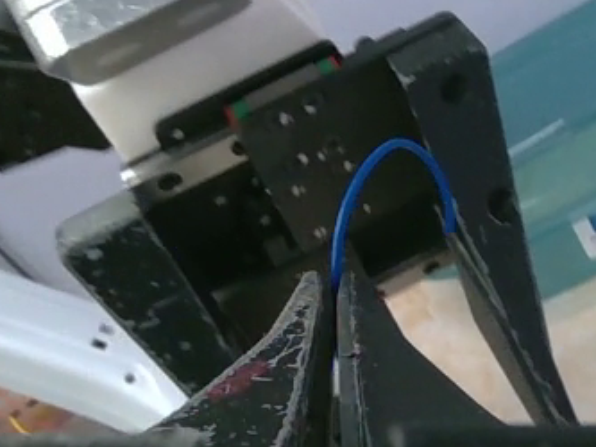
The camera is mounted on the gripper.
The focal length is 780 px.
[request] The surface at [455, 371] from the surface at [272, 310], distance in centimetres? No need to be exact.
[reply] 38
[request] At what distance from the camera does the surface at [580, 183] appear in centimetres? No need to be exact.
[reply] 62
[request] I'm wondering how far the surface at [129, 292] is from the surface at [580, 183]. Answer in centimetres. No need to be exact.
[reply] 51
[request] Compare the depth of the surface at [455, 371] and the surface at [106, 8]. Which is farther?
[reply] surface at [455, 371]
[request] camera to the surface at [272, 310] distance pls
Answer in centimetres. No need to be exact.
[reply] 21
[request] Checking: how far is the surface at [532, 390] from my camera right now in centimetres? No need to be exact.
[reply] 19
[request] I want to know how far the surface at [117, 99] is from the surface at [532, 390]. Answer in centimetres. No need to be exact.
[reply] 12
